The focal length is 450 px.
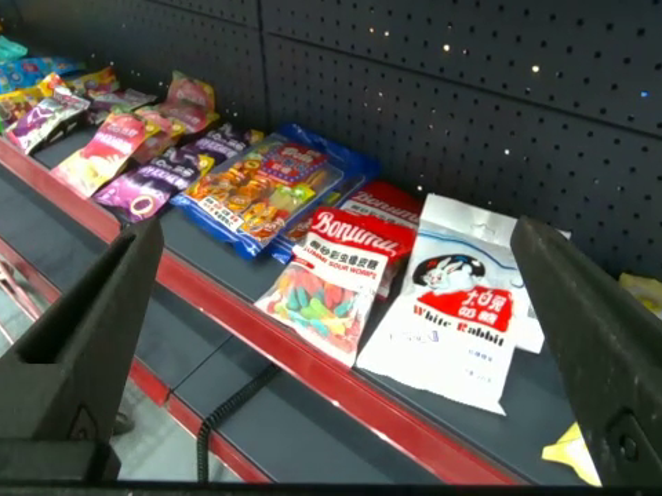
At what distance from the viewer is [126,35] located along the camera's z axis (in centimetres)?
85.1

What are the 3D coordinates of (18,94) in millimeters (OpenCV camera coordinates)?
(-599, -296, 828)

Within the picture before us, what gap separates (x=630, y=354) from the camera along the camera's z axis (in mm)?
84

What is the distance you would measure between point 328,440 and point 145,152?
1.885ft

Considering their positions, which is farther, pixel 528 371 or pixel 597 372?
pixel 528 371

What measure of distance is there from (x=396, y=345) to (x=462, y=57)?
0.321 metres

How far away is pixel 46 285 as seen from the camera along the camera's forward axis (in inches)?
42.67

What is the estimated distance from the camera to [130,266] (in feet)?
0.336

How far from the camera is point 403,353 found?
1.468ft

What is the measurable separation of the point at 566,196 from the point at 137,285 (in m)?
0.535

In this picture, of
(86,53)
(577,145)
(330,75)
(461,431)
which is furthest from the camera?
(86,53)

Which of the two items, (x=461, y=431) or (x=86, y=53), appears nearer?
(x=461, y=431)

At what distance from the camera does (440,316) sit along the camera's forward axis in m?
0.460

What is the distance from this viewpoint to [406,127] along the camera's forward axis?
1.970 feet

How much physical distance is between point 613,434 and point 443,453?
366 mm

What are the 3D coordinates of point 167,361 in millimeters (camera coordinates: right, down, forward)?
(-329, 230, 892)

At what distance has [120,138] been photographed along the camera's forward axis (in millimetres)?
689

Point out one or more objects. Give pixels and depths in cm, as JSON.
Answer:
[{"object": "white bag", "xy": [461, 317], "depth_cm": 45.8}]
